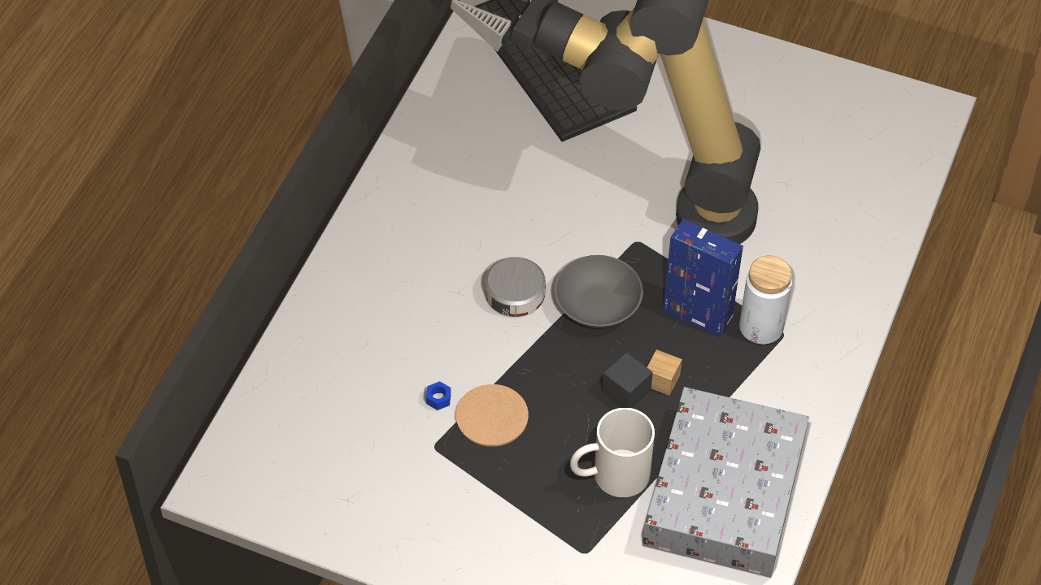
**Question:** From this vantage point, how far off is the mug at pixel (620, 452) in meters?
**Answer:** 2.85

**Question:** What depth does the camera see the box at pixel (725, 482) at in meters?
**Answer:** 2.76

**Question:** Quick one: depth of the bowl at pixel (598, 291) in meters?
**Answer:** 3.01

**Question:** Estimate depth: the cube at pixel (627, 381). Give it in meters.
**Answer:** 2.86

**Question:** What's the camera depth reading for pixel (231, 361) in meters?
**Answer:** 2.95

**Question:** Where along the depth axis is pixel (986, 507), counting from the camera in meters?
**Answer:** 2.63

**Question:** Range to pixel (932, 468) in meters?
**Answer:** 3.89

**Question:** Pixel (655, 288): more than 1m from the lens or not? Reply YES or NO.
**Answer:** YES

